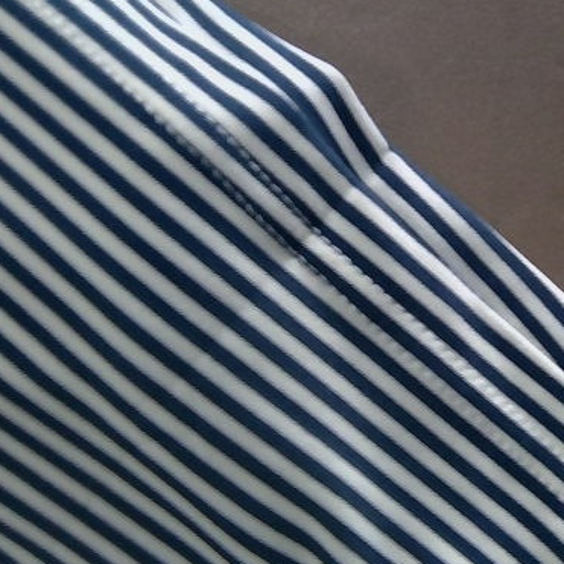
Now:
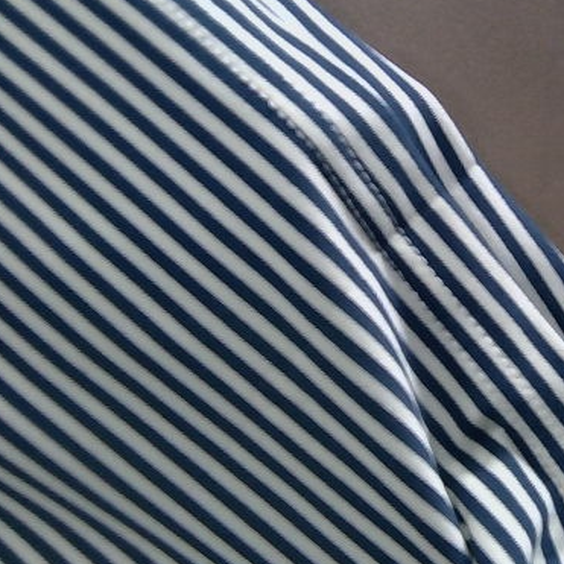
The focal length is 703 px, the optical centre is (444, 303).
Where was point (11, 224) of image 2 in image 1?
out of view
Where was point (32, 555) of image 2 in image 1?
out of view
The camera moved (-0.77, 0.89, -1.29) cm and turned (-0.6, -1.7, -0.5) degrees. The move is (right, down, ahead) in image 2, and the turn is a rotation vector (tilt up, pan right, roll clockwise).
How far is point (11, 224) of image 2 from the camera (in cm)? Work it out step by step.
Match in image 1: out of view, so can't triangulate
Estimated depth ~ 14.9 cm
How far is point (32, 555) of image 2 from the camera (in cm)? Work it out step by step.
Match in image 1: out of view, so can't triangulate
Estimated depth ~ 15.2 cm
